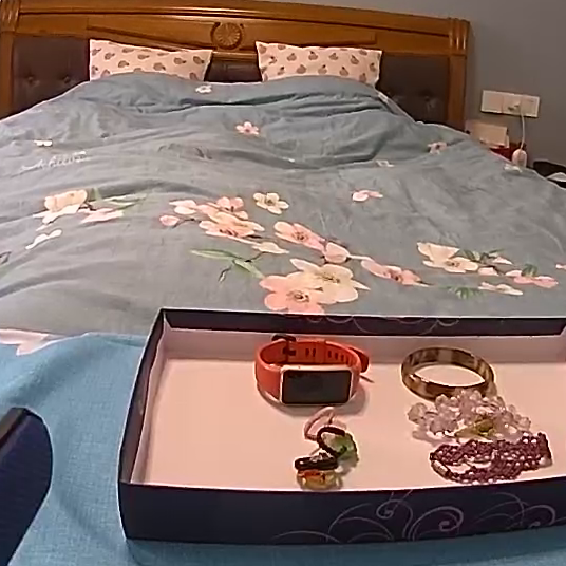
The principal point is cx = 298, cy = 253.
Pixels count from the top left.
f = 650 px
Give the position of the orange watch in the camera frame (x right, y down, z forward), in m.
(-0.006, 0.084, 0.366)

